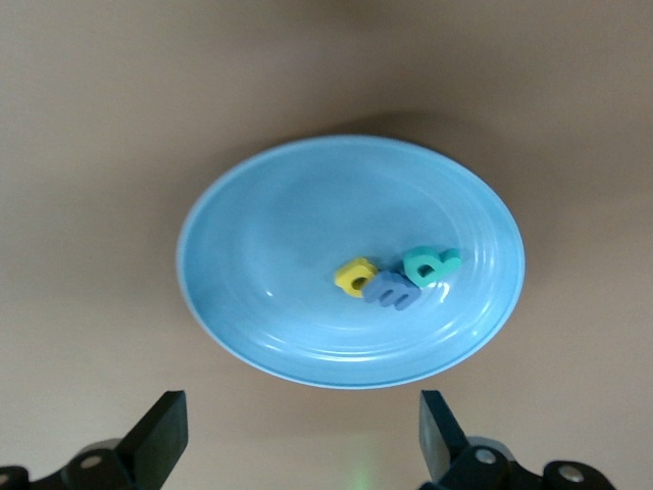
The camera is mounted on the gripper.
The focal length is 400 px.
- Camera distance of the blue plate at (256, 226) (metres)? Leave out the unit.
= 0.224
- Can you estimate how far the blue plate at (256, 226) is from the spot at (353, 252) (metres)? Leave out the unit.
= 0.059
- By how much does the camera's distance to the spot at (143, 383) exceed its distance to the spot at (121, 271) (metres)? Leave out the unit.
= 0.082
